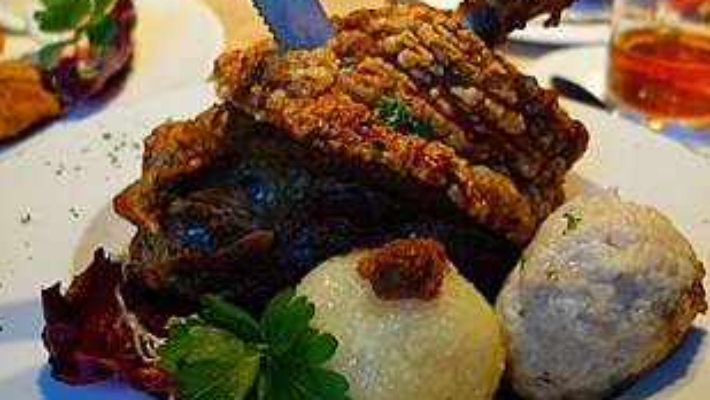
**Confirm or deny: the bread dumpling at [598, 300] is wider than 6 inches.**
Nope

